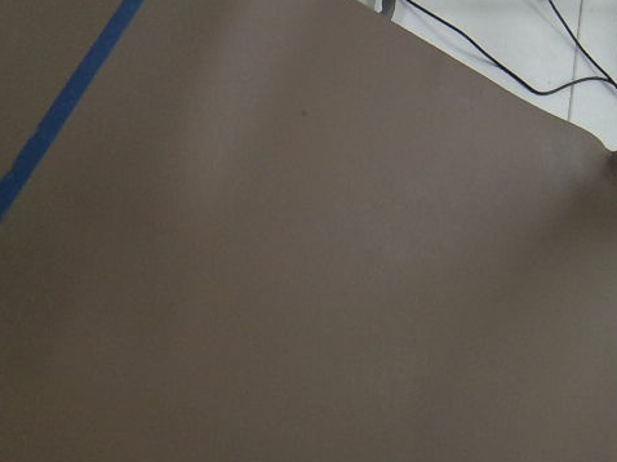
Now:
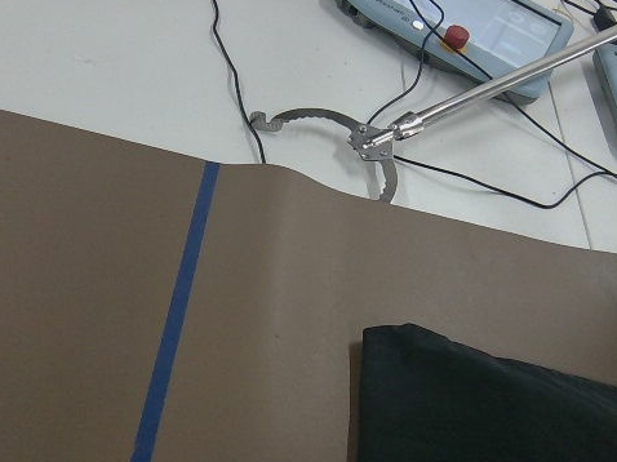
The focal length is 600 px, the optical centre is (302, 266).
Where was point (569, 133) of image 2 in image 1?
[586, 32]
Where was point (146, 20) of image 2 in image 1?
out of view
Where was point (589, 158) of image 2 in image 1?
[596, 61]
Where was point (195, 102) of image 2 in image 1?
out of view
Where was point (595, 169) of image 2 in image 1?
[598, 74]
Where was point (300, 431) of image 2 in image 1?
[208, 173]
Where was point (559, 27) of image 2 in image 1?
out of view
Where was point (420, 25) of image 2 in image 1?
out of view
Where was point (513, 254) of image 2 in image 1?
[478, 95]
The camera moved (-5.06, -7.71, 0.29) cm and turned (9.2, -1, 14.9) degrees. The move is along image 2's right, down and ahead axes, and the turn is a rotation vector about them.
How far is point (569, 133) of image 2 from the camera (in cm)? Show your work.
In image 1: (586, 32)
Lens distortion: small
Without the rotation = (586, 32) rotated by (-9.2, 1, -14.9) degrees = (528, 73)
Parallax in y = 73 - 133 = -60 px
Pixels from centre = 73 - 266 = -193 px
Depth = (focal length × move down - pixels from centre × move ahead) / parallax = (600 × (-7.71) - (-193) × 0.29) / (-60) = (-4626 - (-55.97)) / (-60) = -4570.03 / (-60) = 76.2 cm
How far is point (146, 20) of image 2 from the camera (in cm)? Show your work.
In image 1: out of view, so can't triangulate
Depth ≈ 66.9 cm
